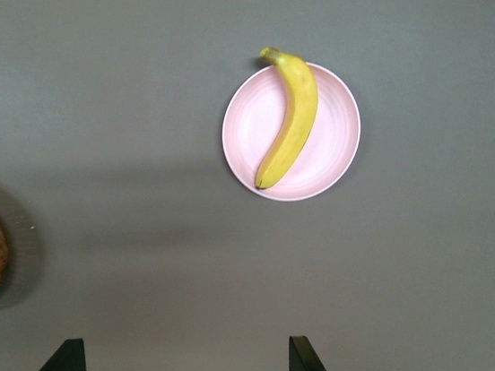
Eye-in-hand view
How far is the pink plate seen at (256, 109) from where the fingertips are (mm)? approx 419 millimeters
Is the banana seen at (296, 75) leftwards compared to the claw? no
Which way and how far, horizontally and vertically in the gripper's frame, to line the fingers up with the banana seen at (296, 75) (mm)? 128 millimeters to the right and 211 millimeters up.
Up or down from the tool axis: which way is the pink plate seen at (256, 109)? Up.
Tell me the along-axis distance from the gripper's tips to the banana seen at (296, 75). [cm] 32.0 centimeters.
